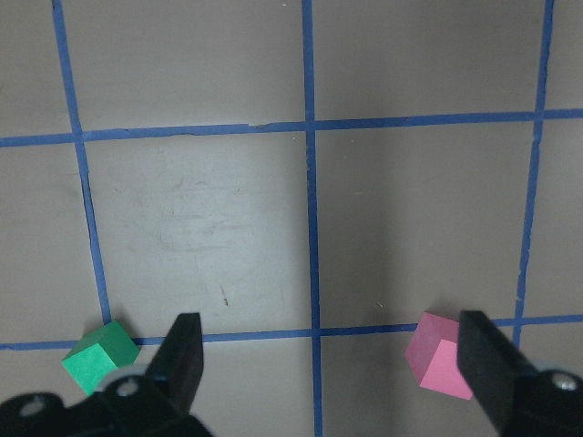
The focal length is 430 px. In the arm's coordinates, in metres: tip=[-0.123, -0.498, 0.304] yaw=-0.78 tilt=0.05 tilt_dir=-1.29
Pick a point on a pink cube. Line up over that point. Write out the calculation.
Pink cube: at (432, 350)
Where the gripper would land: (303, 188)
Offset right in the picture ≈ 0.132 m
Offset up in the picture ≈ -0.169 m
Picture right, in the arm's axes = (cos(yaw), sin(yaw)) = (cos(-0.78), sin(-0.78)) = (0.711, -0.703)
Picture up, in the arm's axes = (-sin(yaw), cos(yaw)) = (0.703, 0.711)
Move = offset right · picture right + offset up · picture up = 0.132 · (0.711, -0.703) + (-0.169) · (0.703, 0.711) = (-0.025, -0.213) m
Target = tip + move = (-0.123, -0.498) + (-0.025, -0.213) = (-0.148, -0.711) m
Length of the move = √((-0.025)² + (-0.213)²) = 0.214 m
Lined up before moving (within 0.02 m)? 0.214 ≥ 0.02, so no
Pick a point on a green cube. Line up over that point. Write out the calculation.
Green cube: at (106, 350)
Where the gripper would land: (303, 188)
Offset right in the picture ≈ -0.214 m
Offset up in the picture ≈ -0.164 m
Picture right, in the arm's axes = (cos(yaw), sin(yaw)) = (cos(-0.78), sin(-0.78)) = (0.711, -0.703)
Picture up, in the arm's axes = (-sin(yaw), cos(yaw)) = (0.703, 0.711)
Move = offset right · picture right + offset up · picture up = -0.214 · (0.711, -0.703) + (-0.164) · (0.703, 0.711) = (-0.267, 0.034) m
Target = tip + move = (-0.123, -0.498) + (-0.267, 0.034) = (-0.390, -0.464) m
Length of the move = √((-0.267)² + 0.034²) = 0.269 m
Lined up before moving (within 0.02 m)? 0.269 ≥ 0.02, so no
